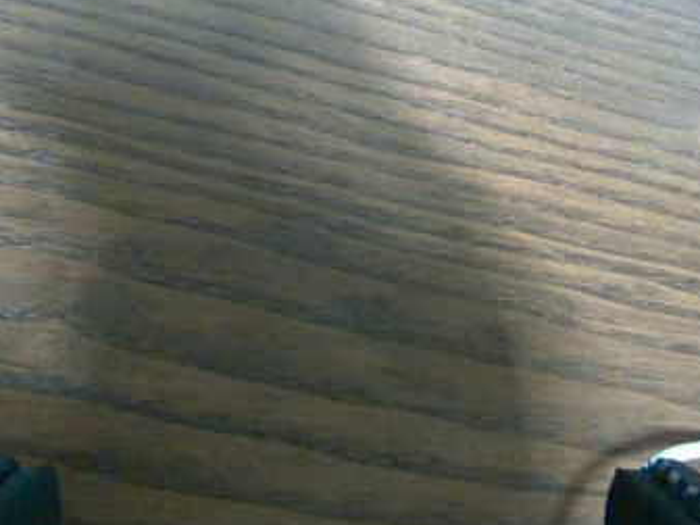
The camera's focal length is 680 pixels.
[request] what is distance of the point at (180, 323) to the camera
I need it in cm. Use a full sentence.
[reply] From the lens, the point at (180, 323) is about 11.6 centimetres away.
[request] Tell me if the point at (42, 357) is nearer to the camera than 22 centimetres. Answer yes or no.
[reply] Yes.
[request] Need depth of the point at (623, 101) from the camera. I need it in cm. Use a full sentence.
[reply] In camera coordinates, the point at (623, 101) has a depth of 17.0 centimetres.
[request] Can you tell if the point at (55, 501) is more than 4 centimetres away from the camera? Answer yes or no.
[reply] Yes.
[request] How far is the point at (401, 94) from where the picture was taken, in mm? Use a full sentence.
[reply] From the viewpoint of this photo, the point at (401, 94) is 148 millimetres away.
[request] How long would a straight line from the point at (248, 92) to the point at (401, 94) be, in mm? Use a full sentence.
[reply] In the real scene, the point at (248, 92) and the point at (401, 94) are separated by 34 millimetres, point to point.
